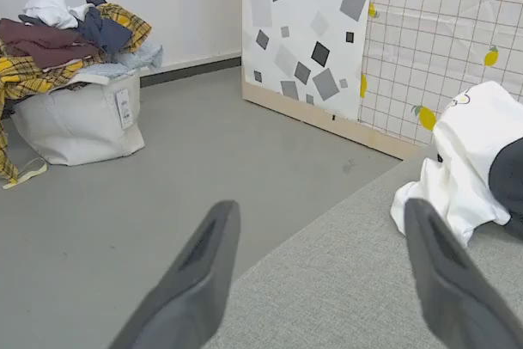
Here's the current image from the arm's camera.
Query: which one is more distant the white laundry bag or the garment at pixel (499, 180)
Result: That would be the white laundry bag.
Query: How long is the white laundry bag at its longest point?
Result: I'd say 0.345 m.
